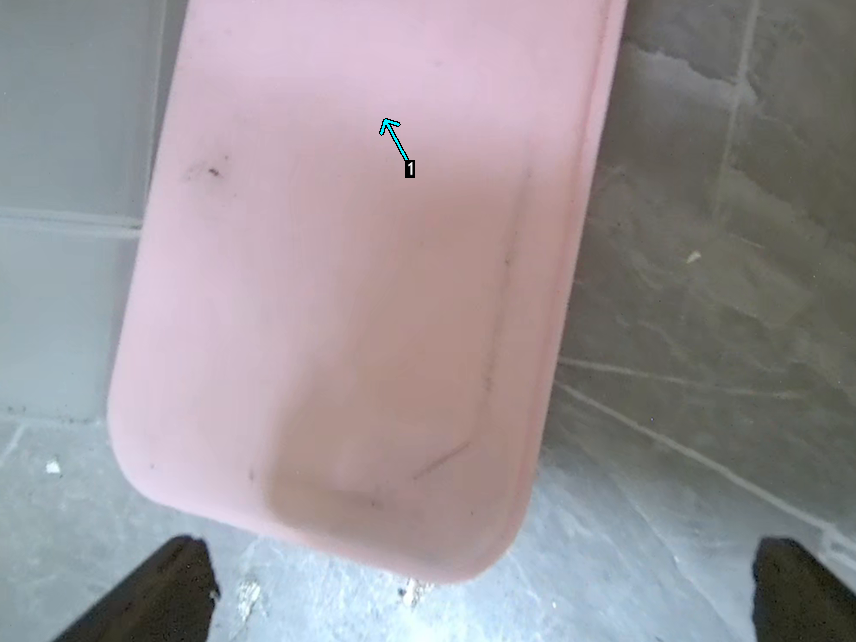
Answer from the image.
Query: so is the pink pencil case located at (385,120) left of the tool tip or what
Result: yes
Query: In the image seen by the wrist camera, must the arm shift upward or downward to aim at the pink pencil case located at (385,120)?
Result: up
